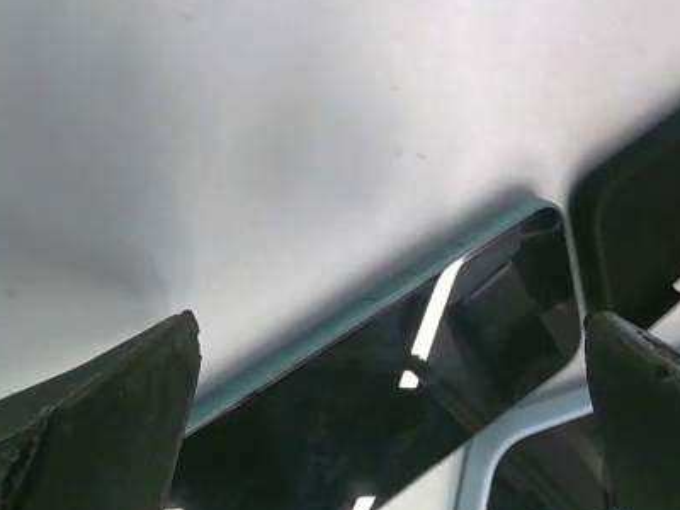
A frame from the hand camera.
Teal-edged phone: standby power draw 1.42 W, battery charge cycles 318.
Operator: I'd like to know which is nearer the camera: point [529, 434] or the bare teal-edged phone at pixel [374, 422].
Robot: The bare teal-edged phone at pixel [374, 422]
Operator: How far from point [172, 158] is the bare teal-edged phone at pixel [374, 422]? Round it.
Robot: 4 inches
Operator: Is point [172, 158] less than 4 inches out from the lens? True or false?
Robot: False
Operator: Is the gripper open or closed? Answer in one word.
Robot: Open
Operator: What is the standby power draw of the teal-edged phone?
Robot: 1.42 W
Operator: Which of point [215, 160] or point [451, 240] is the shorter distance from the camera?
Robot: Point [215, 160]
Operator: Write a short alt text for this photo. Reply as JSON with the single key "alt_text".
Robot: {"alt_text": "Close view from between two dark gripper fingers of a glossy black phone with a teal edge on a pale surface, with other dark items beside it."}
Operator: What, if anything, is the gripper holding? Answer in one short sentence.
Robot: The gripper doesn't appear to be holding anything.
